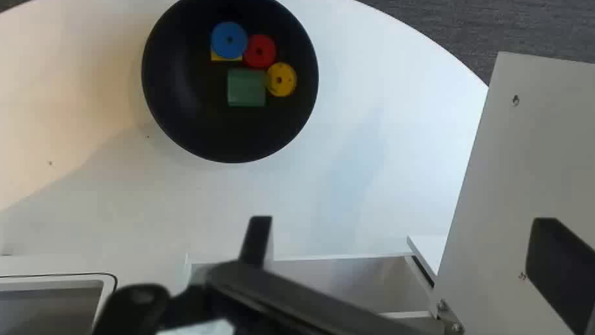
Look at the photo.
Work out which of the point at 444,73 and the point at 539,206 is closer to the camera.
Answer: point at 539,206
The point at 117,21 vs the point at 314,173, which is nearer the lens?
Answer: point at 117,21
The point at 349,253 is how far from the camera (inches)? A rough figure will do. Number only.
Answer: 24
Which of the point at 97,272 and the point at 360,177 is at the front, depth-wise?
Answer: point at 97,272
